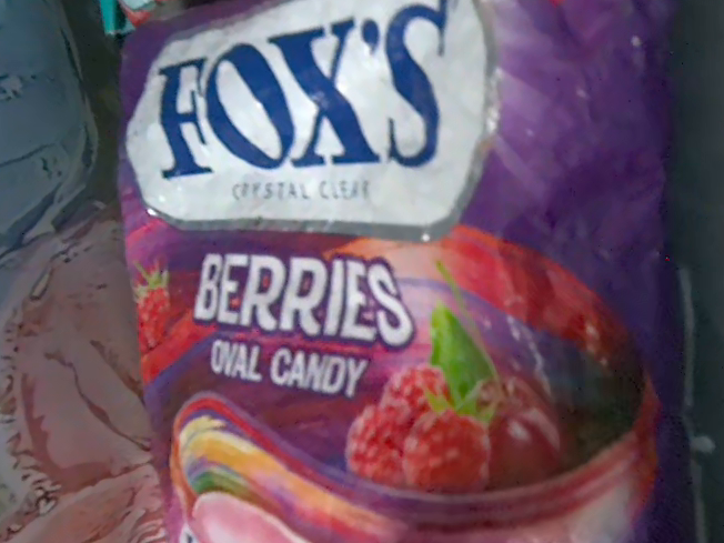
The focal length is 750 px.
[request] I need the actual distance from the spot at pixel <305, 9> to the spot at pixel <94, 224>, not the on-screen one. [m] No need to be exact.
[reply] roughly 0.10 metres
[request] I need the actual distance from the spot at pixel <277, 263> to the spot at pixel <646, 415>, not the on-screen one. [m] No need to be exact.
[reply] roughly 0.07 metres
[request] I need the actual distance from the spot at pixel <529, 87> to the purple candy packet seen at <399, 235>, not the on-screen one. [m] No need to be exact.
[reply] roughly 0.03 metres
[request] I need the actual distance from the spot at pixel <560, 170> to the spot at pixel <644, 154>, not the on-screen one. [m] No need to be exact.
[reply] roughly 0.01 metres
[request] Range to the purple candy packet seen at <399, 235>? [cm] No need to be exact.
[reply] roughly 10 centimetres
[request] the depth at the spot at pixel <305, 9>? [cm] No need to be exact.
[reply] roughly 11 centimetres
